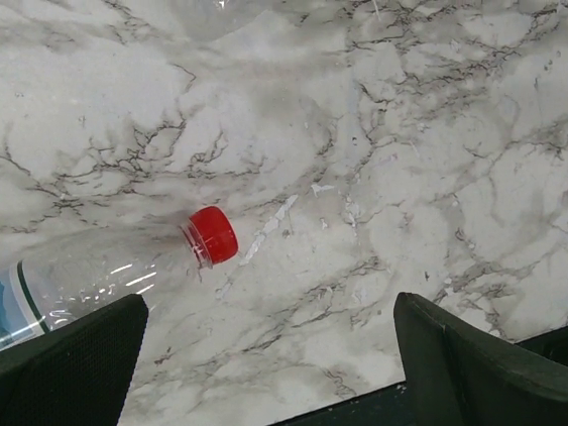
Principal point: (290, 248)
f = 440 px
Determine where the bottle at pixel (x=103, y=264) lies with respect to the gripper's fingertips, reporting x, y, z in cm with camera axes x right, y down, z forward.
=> (-9.5, -0.9, 9.0)
